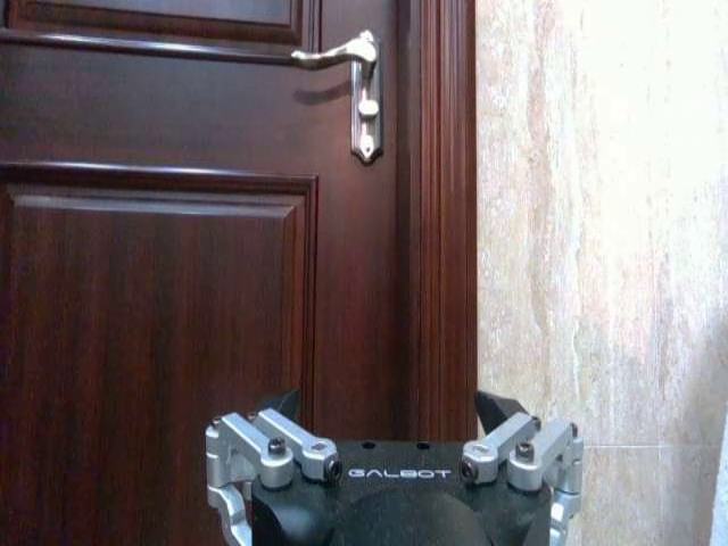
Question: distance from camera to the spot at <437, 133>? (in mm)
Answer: 430 millimeters.

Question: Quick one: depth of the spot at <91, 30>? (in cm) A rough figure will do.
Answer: 51 centimeters.

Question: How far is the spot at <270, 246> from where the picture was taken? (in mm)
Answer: 517 millimeters.

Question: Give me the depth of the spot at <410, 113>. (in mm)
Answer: 477 millimeters.

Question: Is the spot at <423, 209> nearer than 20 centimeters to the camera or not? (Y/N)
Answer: N.

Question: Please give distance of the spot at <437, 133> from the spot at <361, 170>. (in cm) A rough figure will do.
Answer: 14 centimeters.

